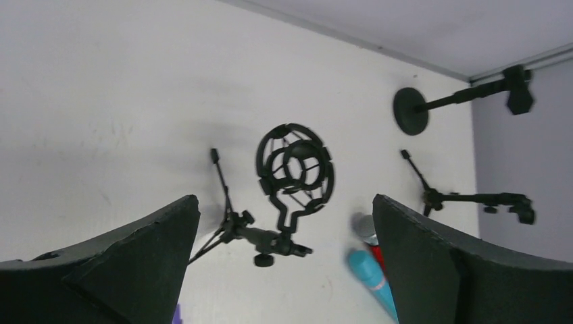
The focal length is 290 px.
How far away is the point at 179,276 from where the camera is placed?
0.12m

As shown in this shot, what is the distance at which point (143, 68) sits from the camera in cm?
40.7

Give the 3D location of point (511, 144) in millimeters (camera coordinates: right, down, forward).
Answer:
(571, -52, 747)

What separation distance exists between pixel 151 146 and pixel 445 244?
1.309 ft

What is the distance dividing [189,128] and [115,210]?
147mm

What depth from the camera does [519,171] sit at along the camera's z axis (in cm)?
72.9

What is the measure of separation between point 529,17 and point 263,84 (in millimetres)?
539

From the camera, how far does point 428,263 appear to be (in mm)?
91

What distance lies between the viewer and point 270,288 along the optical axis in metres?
0.47

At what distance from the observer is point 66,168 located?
1.156 ft

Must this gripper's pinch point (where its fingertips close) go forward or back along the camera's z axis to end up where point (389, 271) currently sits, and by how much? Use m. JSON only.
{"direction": "back", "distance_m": 0.024}

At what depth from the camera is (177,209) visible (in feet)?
0.39

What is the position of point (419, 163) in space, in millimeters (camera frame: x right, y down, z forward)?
(297, -4, 670)

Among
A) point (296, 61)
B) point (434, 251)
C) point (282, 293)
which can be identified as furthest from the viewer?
point (296, 61)

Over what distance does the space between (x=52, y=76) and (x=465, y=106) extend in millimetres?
878

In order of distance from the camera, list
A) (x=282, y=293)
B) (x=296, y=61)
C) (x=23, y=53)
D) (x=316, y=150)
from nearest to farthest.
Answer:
(x=316, y=150), (x=23, y=53), (x=282, y=293), (x=296, y=61)

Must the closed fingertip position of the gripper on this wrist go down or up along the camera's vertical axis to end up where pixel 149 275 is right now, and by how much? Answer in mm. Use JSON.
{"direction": "down", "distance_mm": 17}

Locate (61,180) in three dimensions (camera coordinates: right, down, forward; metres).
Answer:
(-0.276, 0.019, 0.349)

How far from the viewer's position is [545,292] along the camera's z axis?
0.05 metres

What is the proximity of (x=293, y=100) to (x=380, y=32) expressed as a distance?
10.21 inches

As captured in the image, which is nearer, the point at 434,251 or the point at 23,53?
the point at 434,251

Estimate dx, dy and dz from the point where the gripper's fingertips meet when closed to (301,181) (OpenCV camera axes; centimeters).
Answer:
(1.2, -0.2, 14.2)

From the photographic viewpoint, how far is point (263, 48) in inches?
19.77

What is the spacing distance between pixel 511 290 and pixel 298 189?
0.803ft

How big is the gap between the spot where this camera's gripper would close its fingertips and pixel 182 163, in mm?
311

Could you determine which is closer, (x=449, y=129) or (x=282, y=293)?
(x=282, y=293)

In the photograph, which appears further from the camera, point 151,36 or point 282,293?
point 282,293
